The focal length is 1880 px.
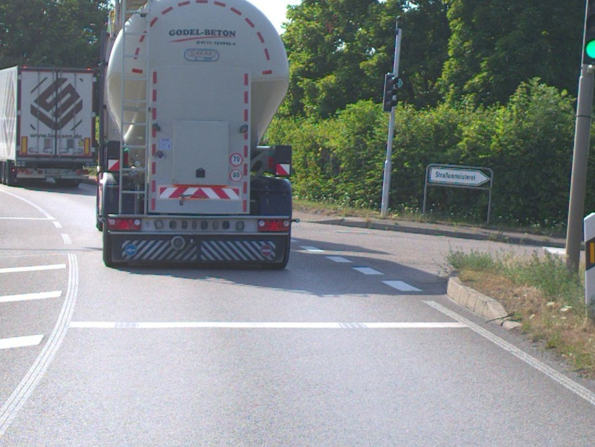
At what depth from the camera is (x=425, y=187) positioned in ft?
148

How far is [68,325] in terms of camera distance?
16749mm

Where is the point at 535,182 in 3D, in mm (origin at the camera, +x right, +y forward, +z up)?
(5433, 42871, 915)

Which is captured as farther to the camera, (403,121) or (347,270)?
(403,121)

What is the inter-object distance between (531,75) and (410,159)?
4172 mm

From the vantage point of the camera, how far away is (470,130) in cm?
4504

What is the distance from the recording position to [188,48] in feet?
81.1

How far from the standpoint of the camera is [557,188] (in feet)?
140

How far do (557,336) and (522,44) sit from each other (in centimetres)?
3179

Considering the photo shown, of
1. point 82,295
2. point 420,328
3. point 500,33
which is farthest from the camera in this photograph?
point 500,33

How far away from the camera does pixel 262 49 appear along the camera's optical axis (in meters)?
24.8

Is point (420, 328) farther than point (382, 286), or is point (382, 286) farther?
point (382, 286)

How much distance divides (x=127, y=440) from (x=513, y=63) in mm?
37822

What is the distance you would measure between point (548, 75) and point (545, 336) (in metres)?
31.5

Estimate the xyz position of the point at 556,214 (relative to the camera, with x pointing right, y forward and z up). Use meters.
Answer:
(5.89, 42.84, 0.22)

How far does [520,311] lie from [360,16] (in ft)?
121

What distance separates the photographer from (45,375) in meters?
13.1

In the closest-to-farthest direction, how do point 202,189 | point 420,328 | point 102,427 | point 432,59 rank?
point 102,427 → point 420,328 → point 202,189 → point 432,59

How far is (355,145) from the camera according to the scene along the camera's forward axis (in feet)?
155

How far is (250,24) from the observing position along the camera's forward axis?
2487cm

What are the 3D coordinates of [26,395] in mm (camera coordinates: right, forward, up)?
(-1727, 11991, -1082)

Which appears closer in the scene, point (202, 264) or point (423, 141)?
point (202, 264)

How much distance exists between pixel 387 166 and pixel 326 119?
235 inches
